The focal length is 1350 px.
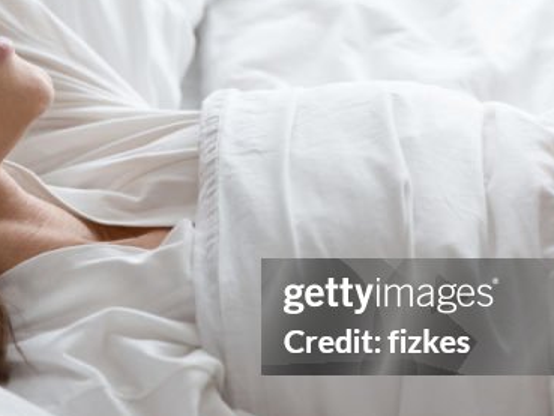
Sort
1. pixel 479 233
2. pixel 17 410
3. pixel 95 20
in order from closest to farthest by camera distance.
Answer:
pixel 17 410, pixel 479 233, pixel 95 20

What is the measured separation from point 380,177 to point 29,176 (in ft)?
1.01

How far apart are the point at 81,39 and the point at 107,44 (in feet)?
0.17

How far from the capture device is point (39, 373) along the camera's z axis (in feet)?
3.14

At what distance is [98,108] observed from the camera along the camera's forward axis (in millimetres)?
1222

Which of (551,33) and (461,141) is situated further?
(551,33)

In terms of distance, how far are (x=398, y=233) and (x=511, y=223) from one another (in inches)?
3.6

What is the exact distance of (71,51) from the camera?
50.1 inches

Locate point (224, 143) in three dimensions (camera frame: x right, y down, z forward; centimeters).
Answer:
(-4, -5, 109)

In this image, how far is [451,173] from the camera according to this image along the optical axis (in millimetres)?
1054

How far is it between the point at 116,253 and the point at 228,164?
0.38 feet

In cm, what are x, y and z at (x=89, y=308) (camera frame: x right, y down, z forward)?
(-14, 8, 100)

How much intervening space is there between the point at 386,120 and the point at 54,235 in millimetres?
281

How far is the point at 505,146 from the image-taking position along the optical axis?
3.60 feet

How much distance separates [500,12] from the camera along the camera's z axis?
1.54 meters

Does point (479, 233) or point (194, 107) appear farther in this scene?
point (194, 107)

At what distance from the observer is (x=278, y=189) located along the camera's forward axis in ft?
3.39

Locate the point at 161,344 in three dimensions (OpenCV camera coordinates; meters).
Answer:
(-0.08, 0.10, 0.95)

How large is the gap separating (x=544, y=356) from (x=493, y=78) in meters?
0.49

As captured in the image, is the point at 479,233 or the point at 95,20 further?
the point at 95,20

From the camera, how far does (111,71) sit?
4.27 ft

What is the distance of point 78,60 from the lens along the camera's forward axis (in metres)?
1.27

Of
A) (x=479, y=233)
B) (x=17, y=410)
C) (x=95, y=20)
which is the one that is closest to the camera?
(x=17, y=410)
